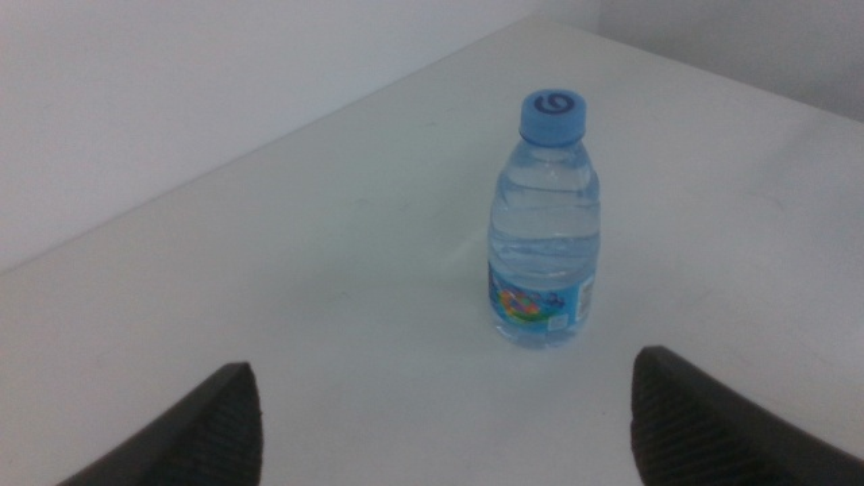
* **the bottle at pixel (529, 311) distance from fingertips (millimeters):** 261
